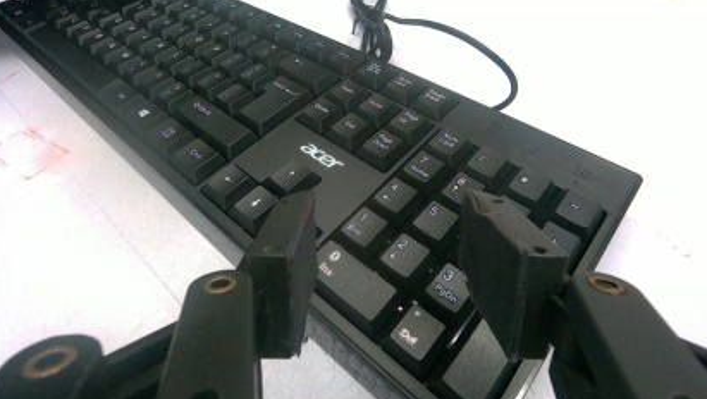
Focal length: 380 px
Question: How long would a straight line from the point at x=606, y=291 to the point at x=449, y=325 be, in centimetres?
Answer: 6.2

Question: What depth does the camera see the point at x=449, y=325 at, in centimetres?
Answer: 11.9

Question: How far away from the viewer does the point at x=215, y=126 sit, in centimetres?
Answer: 18.0

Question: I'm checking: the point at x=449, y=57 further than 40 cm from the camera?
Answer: No.

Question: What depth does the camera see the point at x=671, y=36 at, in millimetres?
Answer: 251

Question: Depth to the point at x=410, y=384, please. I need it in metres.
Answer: 0.110

